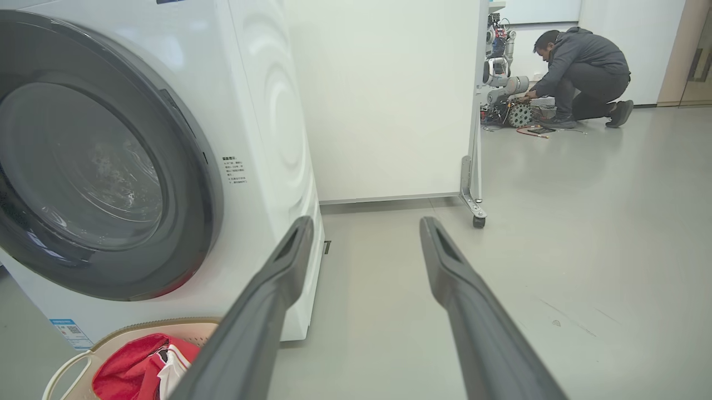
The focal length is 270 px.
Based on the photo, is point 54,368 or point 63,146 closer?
point 63,146

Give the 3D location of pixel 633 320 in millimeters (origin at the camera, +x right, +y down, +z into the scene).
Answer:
(648, 226, 592)

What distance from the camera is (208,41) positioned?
14.18 inches

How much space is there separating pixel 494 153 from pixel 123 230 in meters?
1.941

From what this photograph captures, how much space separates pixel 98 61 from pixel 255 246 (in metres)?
0.343

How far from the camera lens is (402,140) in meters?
1.023

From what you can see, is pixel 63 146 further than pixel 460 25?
No

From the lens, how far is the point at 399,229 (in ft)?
3.573

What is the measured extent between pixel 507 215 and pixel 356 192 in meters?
0.613

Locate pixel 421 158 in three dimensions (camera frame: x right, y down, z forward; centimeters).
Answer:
(26.4, -25.2, 105.8)

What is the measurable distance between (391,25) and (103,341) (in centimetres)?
110.3

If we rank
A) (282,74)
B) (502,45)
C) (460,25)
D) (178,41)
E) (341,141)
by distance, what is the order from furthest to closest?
(502,45) > (341,141) > (460,25) > (282,74) > (178,41)

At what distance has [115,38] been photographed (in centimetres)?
35.5

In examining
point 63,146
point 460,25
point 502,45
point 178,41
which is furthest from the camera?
point 502,45

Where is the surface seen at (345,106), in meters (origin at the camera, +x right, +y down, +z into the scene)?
(-0.030, -0.416, 0.965)

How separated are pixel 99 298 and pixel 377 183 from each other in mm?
904

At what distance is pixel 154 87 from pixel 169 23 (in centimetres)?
8.7

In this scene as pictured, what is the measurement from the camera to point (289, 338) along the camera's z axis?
655 mm

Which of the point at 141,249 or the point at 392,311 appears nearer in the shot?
the point at 141,249

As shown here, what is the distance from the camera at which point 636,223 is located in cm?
90.8

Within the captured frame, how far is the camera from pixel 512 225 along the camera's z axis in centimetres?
100.8

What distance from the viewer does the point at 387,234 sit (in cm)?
107.0

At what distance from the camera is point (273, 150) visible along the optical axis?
0.525m
